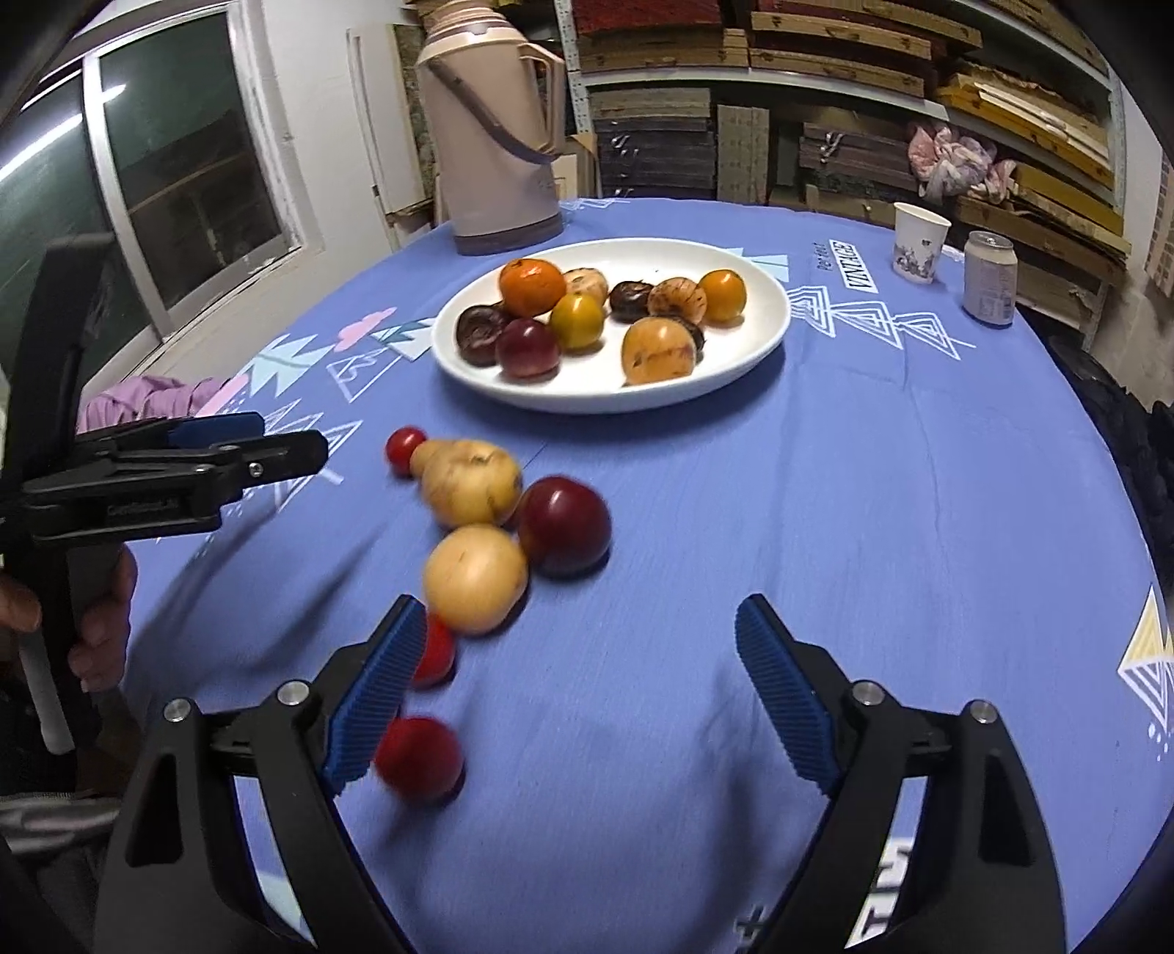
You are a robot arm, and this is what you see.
[request] Can I get the width of the dark red plum near (564, 524)? Reply in plain English.
[reply] About 38 millimetres.
[request] what depth is the tall beige thermos near (499, 133) at
Reply in plain English.
[reply] Depth: 406 millimetres.
